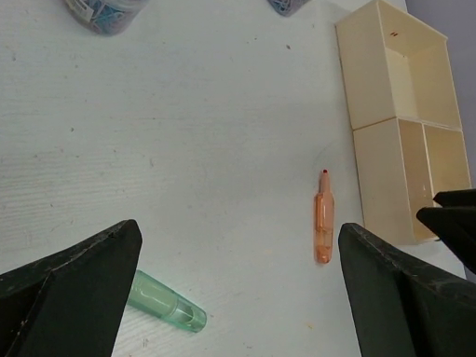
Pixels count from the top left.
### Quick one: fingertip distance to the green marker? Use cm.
18.2 centimeters

